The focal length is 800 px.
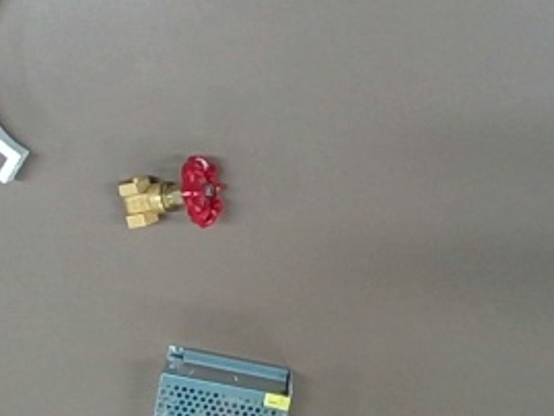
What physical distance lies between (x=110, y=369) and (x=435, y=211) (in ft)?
0.933

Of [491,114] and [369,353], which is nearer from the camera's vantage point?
[491,114]

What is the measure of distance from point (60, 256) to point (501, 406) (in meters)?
0.366

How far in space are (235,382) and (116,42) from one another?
0.887 feet

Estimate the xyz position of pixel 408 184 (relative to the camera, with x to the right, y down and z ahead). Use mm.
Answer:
(98, -18, 605)

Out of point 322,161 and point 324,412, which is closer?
point 322,161

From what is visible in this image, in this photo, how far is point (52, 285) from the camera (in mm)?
624

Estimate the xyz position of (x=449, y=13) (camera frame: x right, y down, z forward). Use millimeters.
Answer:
(125, -141, 576)

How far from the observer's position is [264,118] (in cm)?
59.4

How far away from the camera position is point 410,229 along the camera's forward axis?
612 millimetres

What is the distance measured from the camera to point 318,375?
2.097ft

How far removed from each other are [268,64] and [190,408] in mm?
265

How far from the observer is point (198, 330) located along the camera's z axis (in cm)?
63.2

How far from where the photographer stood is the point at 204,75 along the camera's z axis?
58.7cm

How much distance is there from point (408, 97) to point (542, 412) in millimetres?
274

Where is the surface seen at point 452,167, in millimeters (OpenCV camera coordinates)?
(130, -31, 602)

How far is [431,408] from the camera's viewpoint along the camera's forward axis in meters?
0.645

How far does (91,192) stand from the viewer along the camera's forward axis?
60.7cm

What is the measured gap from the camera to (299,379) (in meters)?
0.640

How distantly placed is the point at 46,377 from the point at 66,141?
0.635 ft
